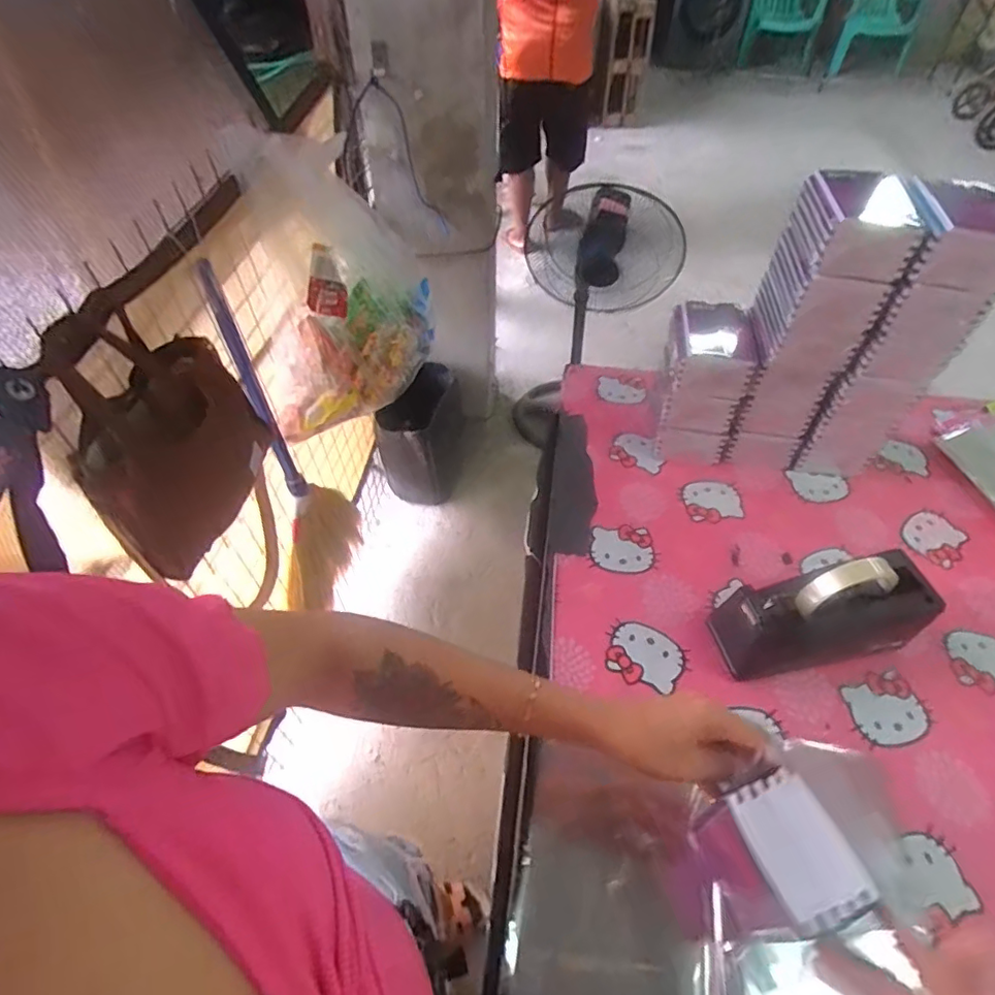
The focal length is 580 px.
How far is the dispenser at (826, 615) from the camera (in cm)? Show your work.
Edge pixels: (716, 645), (935, 589)
Actual size ≈ 23.6 cm
Apparent size = √((935 - 716)² + (645 - 589)²) = 226 px
Distance from the camera = focal length × actual size / apparent size = 580 × 23.6 / 226 = 60.6 cm
